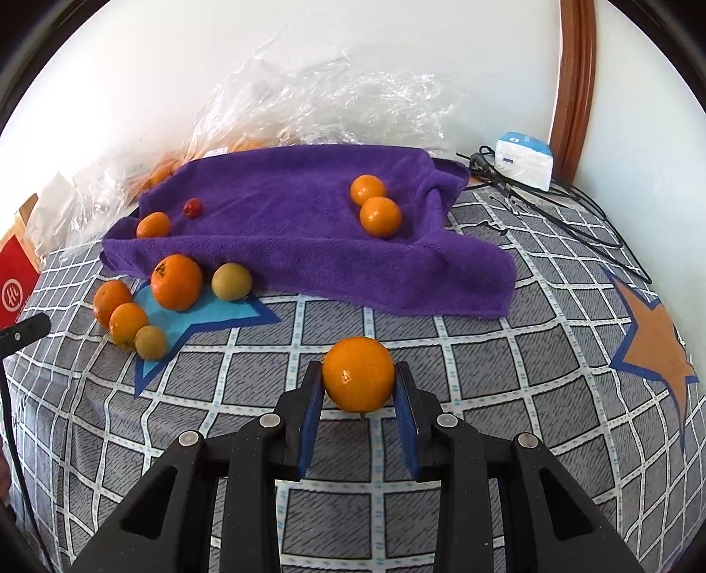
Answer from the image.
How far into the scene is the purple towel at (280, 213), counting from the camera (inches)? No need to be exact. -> approximately 9 in
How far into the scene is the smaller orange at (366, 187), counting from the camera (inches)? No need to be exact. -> approximately 9 in
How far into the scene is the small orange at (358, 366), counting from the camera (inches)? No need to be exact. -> approximately 4 in
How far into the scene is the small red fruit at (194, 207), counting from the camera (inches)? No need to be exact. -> approximately 9 in
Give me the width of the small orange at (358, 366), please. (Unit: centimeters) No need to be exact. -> approximately 3 cm
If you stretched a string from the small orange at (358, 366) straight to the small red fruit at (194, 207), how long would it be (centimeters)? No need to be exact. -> approximately 26 cm
